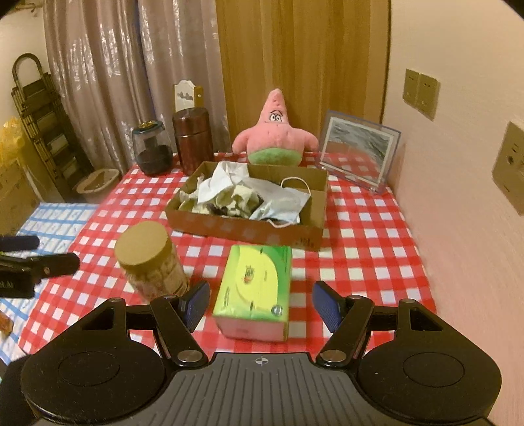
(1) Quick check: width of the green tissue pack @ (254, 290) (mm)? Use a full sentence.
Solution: From the image, the width of the green tissue pack @ (254, 290) is estimated at 97 mm.
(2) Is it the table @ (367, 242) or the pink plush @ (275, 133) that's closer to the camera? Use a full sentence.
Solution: Between the table @ (367, 242) and the pink plush @ (275, 133), the one that comes first in depth is the table.
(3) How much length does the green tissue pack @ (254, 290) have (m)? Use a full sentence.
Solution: End to end, the green tissue pack @ (254, 290) spans about 0.145 m.
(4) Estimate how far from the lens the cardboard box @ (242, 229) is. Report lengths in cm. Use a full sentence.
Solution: From the viewpoint of this photo, the cardboard box @ (242, 229) is 48.3 cm away.
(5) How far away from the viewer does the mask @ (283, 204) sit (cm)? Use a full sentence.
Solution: Looking through the camera, the mask @ (283, 204) is about 47.7 cm away.
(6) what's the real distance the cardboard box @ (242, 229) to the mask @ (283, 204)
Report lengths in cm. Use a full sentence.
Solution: A straight line from the cardboard box @ (242, 229) to the mask @ (283, 204) would be 9.3 cm long.
